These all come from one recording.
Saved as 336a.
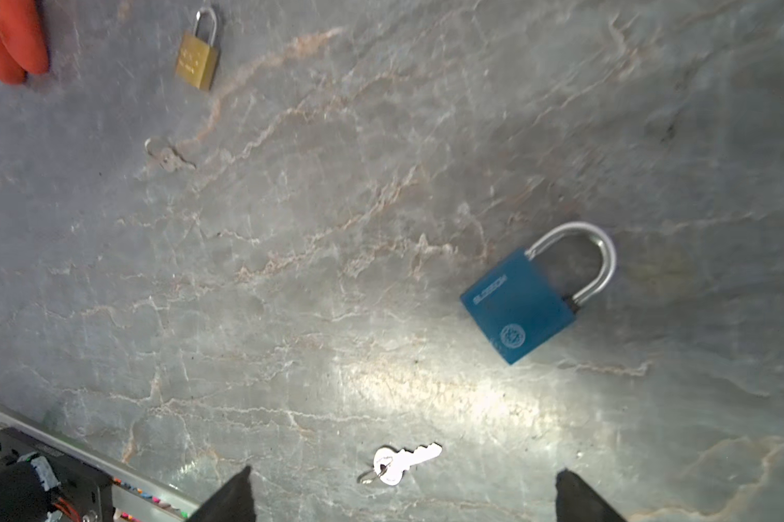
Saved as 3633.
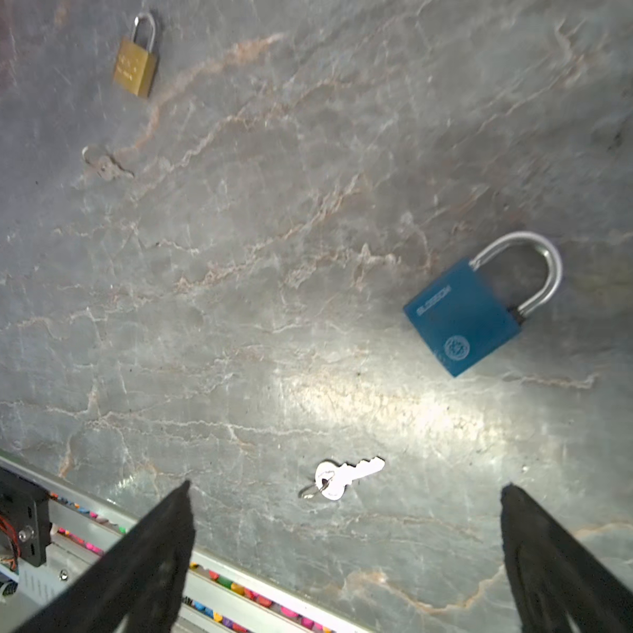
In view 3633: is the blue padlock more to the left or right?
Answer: right
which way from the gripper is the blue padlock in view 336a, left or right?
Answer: right
